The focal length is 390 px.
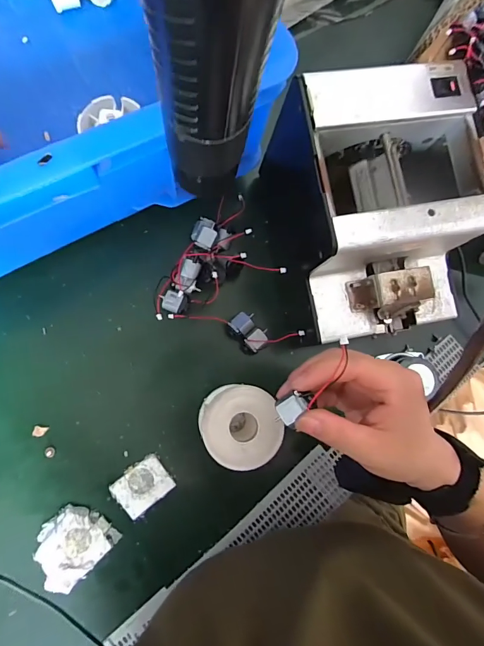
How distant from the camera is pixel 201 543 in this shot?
351 mm

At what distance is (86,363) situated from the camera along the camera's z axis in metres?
0.356

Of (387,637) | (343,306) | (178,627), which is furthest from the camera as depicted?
(343,306)

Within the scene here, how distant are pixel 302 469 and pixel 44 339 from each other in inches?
10.46

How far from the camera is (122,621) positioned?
1.089ft

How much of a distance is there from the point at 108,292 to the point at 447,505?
32.2 cm

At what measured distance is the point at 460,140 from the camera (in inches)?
11.28

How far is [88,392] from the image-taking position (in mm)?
354

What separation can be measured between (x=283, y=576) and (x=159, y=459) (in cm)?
14.7

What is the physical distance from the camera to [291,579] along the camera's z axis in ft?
0.824

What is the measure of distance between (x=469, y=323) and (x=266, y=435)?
0.253 metres

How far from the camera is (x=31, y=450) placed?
1.109 feet

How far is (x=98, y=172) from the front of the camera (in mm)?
251

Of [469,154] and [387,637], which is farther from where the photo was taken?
[469,154]

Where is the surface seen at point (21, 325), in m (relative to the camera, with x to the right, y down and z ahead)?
(-0.196, 0.003, 0.351)

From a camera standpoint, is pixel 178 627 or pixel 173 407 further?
pixel 173 407

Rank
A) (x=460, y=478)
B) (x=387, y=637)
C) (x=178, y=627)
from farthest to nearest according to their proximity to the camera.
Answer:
1. (x=460, y=478)
2. (x=178, y=627)
3. (x=387, y=637)

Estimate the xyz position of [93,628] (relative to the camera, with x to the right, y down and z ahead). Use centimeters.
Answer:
(-12.3, 25.4, 32.8)

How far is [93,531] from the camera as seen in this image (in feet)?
1.105

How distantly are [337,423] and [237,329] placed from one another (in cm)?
15.5

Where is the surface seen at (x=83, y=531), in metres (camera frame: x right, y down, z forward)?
(-0.135, 0.177, 0.335)

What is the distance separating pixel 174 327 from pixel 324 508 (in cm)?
21.8
